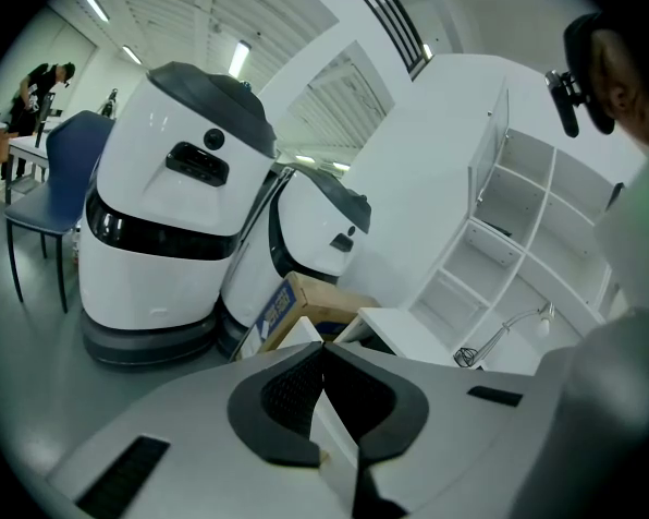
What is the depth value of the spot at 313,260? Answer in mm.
713 millimetres.

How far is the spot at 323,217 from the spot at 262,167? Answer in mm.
Best guess: 296 millimetres.

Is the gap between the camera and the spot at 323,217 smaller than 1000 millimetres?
Yes.

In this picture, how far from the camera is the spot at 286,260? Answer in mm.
That's 662 millimetres.

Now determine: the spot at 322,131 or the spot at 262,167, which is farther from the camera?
It's the spot at 322,131.

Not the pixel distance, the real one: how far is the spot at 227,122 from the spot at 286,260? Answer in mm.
About 505 millimetres.

